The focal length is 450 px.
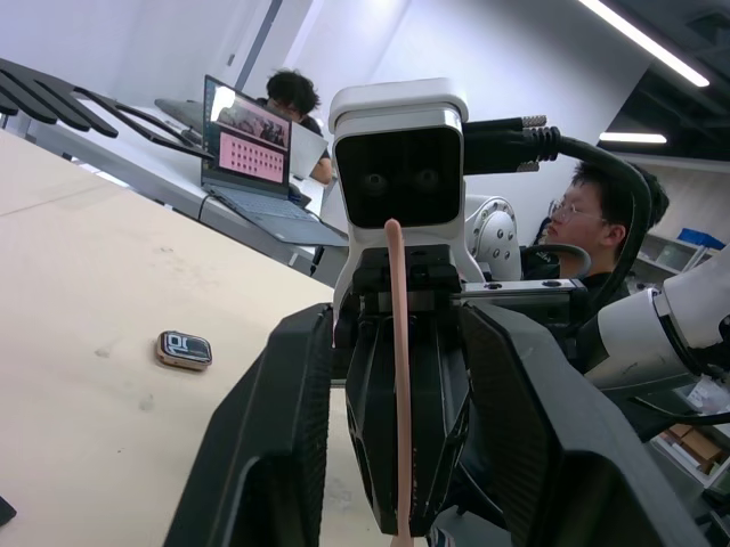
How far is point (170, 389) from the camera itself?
0.307 m

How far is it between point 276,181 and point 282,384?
1.108 metres

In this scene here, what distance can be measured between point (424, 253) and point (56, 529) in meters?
0.196

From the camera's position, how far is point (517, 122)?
14.9cm

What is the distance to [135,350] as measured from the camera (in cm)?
32.6

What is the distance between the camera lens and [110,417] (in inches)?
10.24

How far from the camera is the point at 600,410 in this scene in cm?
6.3

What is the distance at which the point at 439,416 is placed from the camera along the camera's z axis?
104mm

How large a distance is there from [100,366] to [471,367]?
0.282 meters

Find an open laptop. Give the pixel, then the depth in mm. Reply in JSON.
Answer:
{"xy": [257, 154], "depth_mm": 1060}

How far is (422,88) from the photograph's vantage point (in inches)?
5.64

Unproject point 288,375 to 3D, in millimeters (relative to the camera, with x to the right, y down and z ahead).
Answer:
(-11, 15, 69)

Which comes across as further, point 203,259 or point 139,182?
point 139,182

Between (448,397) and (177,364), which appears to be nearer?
(448,397)

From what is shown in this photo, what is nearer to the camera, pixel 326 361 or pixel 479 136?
pixel 326 361

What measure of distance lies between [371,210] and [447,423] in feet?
0.281

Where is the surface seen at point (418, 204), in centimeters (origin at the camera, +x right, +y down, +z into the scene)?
(2.0, -2.5, 16.2)

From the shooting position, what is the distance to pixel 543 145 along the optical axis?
5.86 inches
